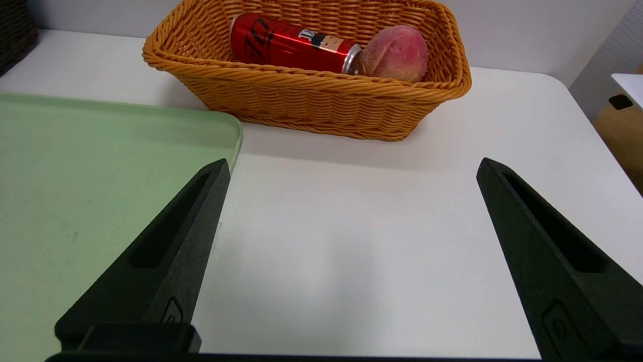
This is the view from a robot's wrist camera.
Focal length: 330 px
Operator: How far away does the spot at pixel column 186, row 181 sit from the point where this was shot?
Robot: 12.1 inches
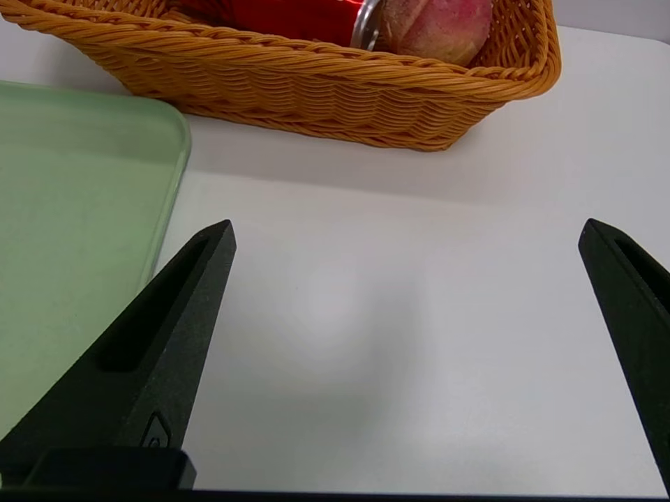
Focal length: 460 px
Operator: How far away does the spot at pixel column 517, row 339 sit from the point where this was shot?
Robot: 9.9 inches
